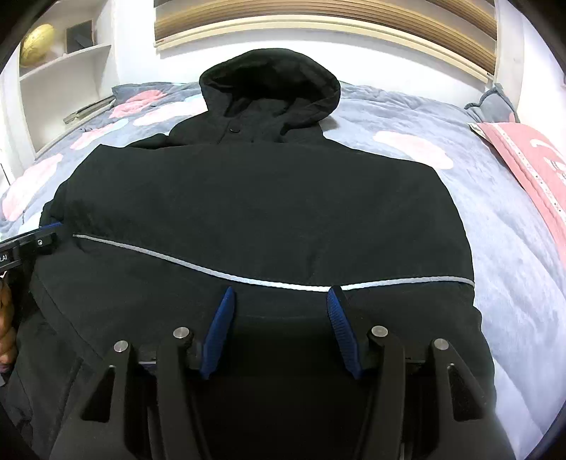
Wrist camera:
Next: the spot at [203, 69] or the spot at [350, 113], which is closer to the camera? the spot at [350, 113]
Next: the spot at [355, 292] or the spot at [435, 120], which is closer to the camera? the spot at [355, 292]
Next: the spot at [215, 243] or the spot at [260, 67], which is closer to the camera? the spot at [215, 243]
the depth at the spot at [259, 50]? about 26.5 centimetres
